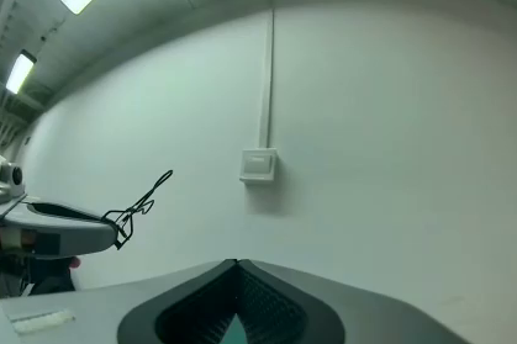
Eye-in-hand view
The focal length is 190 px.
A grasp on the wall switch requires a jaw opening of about 8 centimeters.
